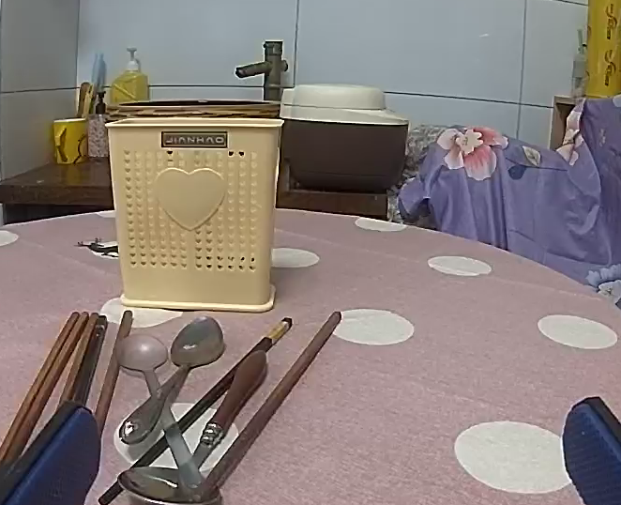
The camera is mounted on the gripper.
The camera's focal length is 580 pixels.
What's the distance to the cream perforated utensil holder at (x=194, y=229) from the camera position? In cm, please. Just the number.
46.4

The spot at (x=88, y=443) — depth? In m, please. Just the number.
0.103

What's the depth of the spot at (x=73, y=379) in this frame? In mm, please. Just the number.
348

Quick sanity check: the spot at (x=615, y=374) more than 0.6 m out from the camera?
No

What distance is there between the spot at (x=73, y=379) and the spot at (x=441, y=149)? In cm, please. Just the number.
84.6

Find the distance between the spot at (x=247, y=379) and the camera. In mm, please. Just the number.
356

